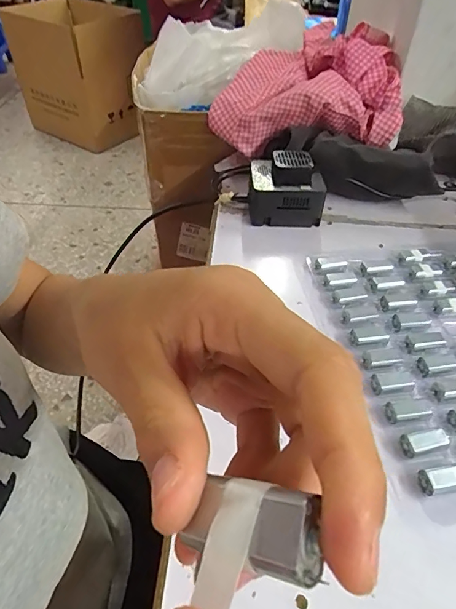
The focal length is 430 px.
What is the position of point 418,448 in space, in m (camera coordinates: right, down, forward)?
(0.123, 0.093, 0.276)

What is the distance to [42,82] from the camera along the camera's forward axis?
2.075 meters

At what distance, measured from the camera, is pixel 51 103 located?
2.083m

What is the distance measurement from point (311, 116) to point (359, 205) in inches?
4.72

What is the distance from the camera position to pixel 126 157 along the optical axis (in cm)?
210.6

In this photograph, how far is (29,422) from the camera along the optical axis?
24.0cm

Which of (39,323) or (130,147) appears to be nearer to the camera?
(39,323)

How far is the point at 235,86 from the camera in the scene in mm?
563

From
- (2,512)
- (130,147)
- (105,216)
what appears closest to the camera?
(2,512)

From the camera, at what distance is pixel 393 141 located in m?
0.546

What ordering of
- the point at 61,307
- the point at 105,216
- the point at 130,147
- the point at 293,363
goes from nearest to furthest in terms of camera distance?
the point at 293,363
the point at 61,307
the point at 105,216
the point at 130,147

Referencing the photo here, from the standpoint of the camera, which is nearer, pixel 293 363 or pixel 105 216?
pixel 293 363

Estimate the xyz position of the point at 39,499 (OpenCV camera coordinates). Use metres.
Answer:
(-0.111, 0.114, 0.250)

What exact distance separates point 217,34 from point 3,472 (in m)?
0.759

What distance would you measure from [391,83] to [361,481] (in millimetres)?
525

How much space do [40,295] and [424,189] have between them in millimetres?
402

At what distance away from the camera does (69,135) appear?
2151mm

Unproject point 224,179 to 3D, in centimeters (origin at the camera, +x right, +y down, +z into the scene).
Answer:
(-0.4, -15.8, 54.0)

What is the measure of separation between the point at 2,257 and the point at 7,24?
237.4cm

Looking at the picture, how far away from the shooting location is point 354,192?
50.7 cm

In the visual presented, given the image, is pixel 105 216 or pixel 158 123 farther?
pixel 105 216

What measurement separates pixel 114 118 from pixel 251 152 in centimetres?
198.1

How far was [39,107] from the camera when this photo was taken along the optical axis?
2122mm
